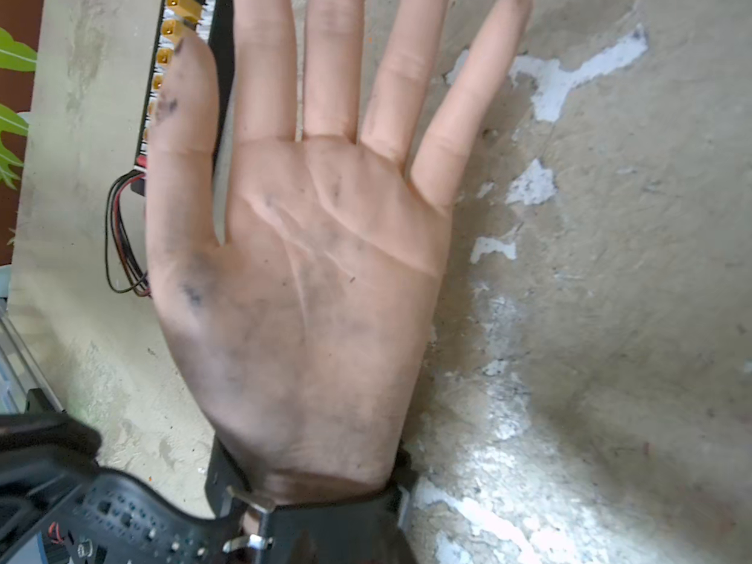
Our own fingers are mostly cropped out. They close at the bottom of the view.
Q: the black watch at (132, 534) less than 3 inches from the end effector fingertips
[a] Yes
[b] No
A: a
